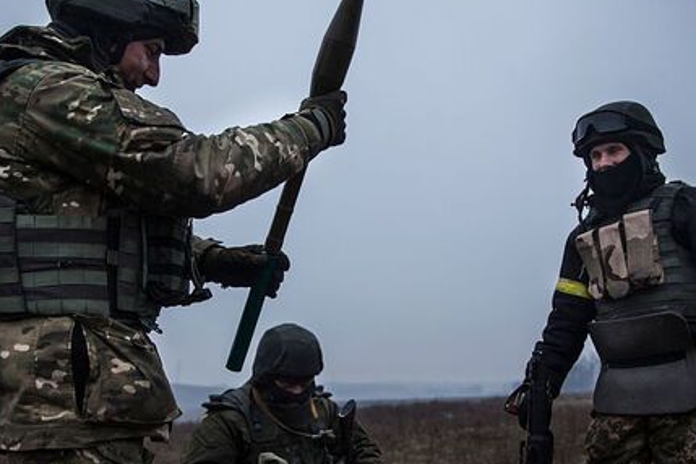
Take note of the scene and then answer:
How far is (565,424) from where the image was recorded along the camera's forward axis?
1482cm

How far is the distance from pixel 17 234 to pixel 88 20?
2.89 ft

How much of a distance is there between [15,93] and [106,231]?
50 centimetres

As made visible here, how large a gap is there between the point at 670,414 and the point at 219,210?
2721mm

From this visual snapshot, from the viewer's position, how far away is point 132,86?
2.71m

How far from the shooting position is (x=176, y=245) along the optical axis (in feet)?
8.07

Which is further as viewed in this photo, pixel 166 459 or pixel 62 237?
pixel 166 459

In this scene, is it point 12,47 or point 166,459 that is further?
point 166,459

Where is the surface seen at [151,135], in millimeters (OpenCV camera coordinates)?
(-594, -290, 2170)

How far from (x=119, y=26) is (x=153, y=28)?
0.12 m

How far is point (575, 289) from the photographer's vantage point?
14.4 ft

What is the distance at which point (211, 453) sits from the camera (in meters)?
3.80

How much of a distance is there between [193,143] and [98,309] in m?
0.59

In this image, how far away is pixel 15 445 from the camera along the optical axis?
78.9 inches

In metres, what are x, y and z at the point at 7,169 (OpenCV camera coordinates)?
(-1.05, -0.19, 2.20)

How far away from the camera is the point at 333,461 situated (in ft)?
13.4

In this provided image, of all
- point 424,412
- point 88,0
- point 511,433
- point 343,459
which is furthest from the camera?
point 424,412

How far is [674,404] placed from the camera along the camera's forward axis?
3.61 m

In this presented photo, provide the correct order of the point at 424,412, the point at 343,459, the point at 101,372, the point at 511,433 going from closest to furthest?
the point at 101,372
the point at 343,459
the point at 511,433
the point at 424,412

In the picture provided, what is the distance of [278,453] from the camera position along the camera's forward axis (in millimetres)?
3954

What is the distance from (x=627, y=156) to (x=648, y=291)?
32.1 inches

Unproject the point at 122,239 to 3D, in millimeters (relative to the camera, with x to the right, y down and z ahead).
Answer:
(-724, 25, 2279)
